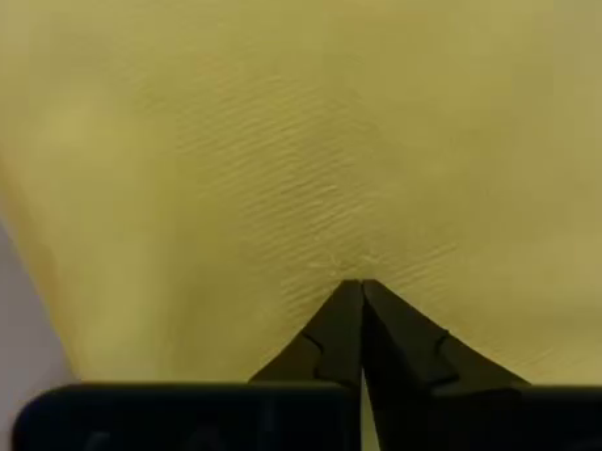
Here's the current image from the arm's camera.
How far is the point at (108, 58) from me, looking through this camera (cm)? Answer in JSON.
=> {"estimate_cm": 10.2}
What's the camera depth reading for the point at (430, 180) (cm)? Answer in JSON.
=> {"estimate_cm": 10.5}
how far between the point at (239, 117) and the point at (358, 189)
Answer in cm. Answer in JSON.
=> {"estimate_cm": 3.4}
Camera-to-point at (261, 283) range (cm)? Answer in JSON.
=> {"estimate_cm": 10.7}
